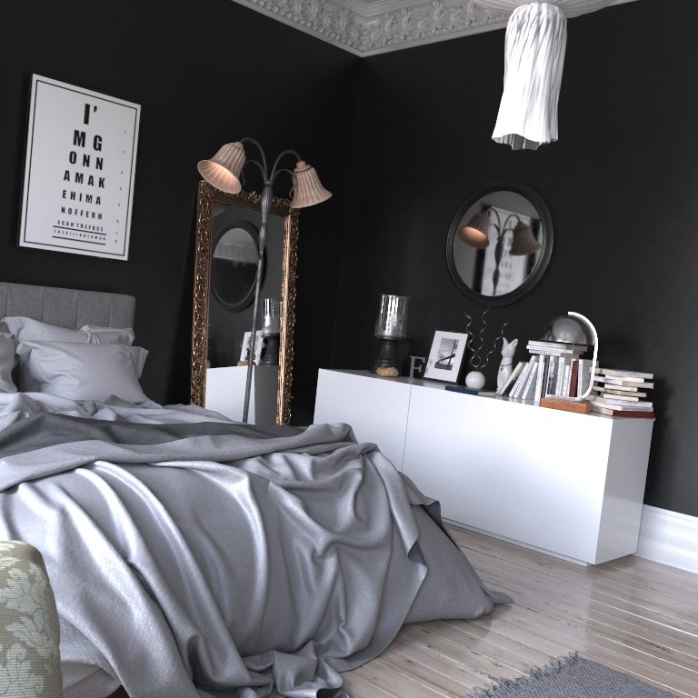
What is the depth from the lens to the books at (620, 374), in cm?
493.0
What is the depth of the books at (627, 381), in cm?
494.0
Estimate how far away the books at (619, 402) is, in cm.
494.3
